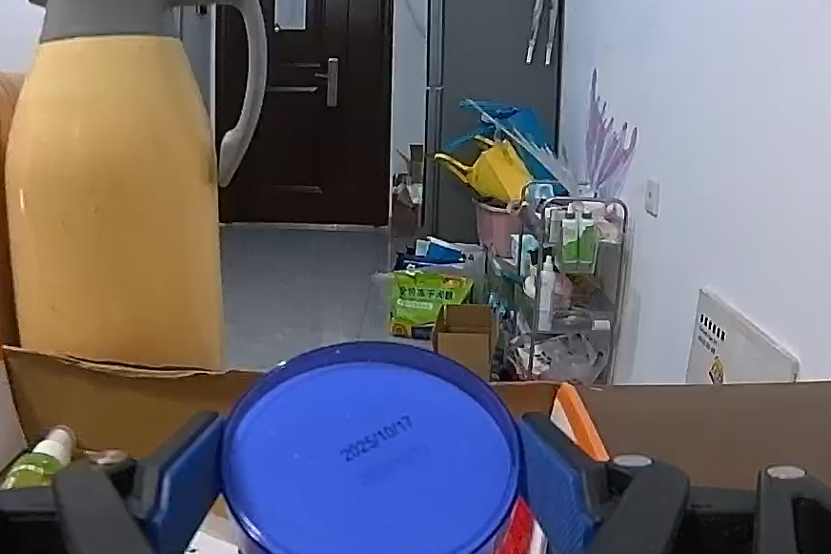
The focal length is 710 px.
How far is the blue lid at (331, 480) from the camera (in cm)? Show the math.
Real span ≈ 5.6 cm
Opposite edges: (222, 480), (517, 480)
Apparent span = 517 − 222 = 295 px
Distance from the camera = focal length × real span / apparent span = 710 × 5.6 / 295 = 13.5 cm
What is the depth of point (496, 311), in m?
2.415
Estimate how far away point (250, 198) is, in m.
4.640
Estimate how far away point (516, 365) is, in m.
2.145
